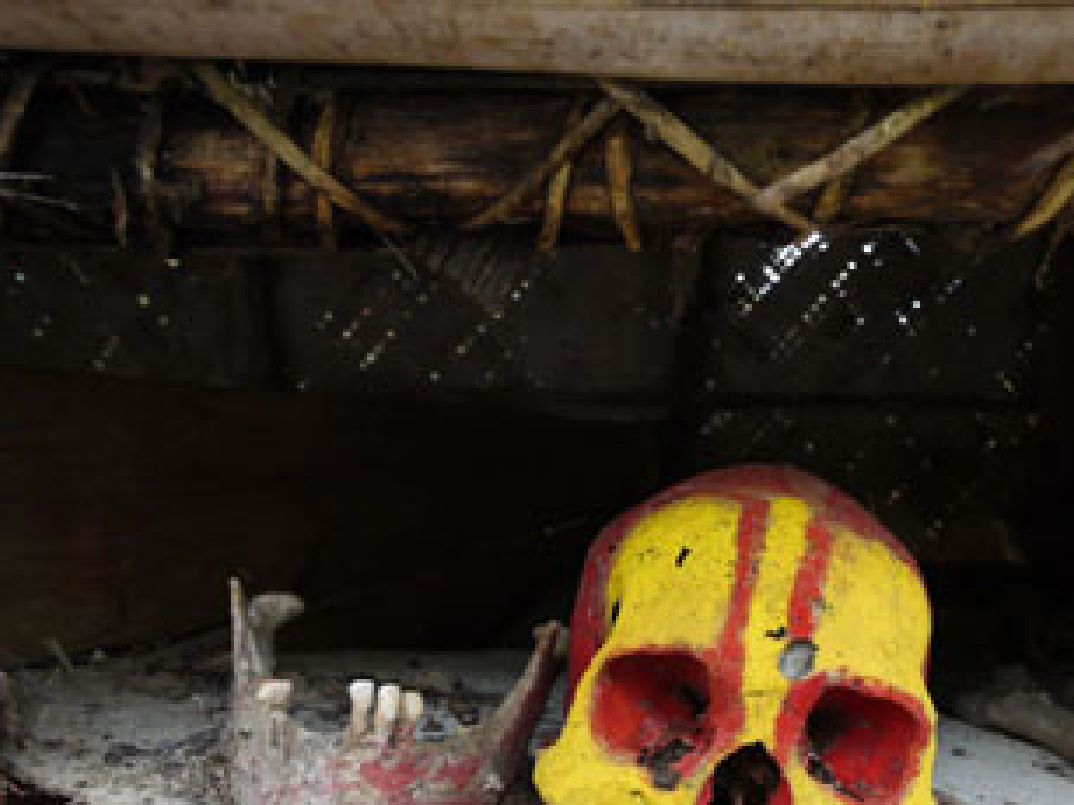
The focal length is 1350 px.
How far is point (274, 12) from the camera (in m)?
0.375
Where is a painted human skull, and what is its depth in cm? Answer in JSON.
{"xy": [746, 708], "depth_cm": 42.2}
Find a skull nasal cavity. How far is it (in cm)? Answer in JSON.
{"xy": [746, 799], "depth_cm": 44.7}
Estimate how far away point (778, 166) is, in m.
0.416
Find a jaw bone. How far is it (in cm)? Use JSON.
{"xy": [369, 743], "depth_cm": 44.7}
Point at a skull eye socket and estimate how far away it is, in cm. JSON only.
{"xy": [652, 712], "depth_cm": 46.9}
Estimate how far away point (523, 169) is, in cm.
42.3
